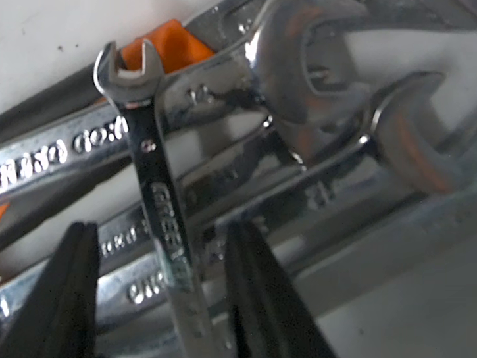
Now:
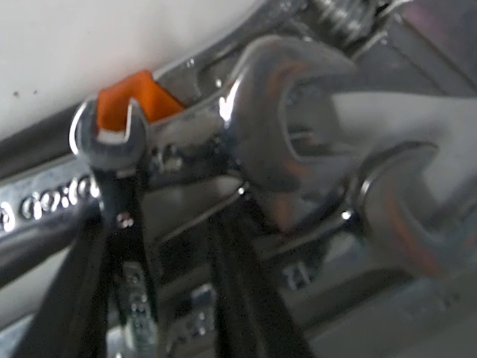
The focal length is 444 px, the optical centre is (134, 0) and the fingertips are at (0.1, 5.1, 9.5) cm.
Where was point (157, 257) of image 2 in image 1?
[189, 186]
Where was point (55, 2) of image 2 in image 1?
out of view
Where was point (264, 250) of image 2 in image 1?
[287, 178]
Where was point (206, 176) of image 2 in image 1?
[235, 111]
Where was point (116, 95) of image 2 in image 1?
[147, 41]
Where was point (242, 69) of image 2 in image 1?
[264, 16]
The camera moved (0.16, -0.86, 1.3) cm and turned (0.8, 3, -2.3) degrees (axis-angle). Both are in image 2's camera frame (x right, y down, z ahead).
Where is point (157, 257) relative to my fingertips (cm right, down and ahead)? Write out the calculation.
Same point in image 1: (189, 186)
Lens distortion: small
With the camera's turn undone = (189, 186) rotated by (-0.8, -3, 2.3) degrees = (158, 194)
Parallax in y = 194 − 257 = -63 px
Pixels from centre = 194 − 0 = 194 px
Depth = (focal length × move down − pixels from centre × move ahead) / parallax = (444 × (-0.86) − 194 × 1.3) / (-63) = (-381.84 − 252.2) / (-63) = -634.04 / (-63) = 10.1 cm
Right of the camera ≈ 0.5 cm
Down from the camera ≈ 5.5 cm
Offset = (right, down, depth) − fingertips = (0.5, 5.5, 10.1) − (0.1, 5.1, 9.5) = (0.4, 0.4, 0.6) cm
Between the fingers? yes
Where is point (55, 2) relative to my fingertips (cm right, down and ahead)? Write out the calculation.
Same point in image 1: out of view, so can't triangulate
Depth by eye ≈ 10.7 cm
Right of the camera = (x − centre x) × depth / focal length = (55 − 134) × 10.7 / 444 = -1.9 cm
Down from the camera = (y − centre y) × depth / focal length = (2 − 0) × 10.7 / 444 = 0.0 cm
Offset = (right, down, depth) − fingertips = (-1.9, 0.0, 10.7) − (0.1, 5.1, 9.5) = (-2.0, -5.1, 1.2) cm
Between the fingers? no
